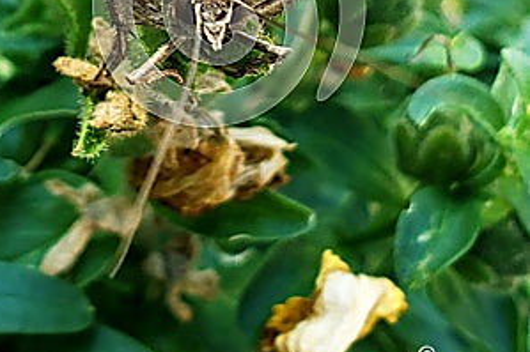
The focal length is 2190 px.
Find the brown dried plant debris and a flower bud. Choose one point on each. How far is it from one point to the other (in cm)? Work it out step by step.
Brown dried plant debris: at (215, 167), depth: about 18.3 cm
Flower bud: at (447, 147), depth: about 18.8 cm
Gap in the image plane: about 2.0 cm
Depth gap = 18.8 - 18.3 = 0.5 cm
Total distance = sqrt(gap in the image plane^2 + depth gap^2) = sqrt(2.0^2 + 0.5^2) = 2.1 cm
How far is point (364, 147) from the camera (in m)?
0.20
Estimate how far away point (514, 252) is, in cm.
18.9
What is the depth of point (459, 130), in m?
0.19
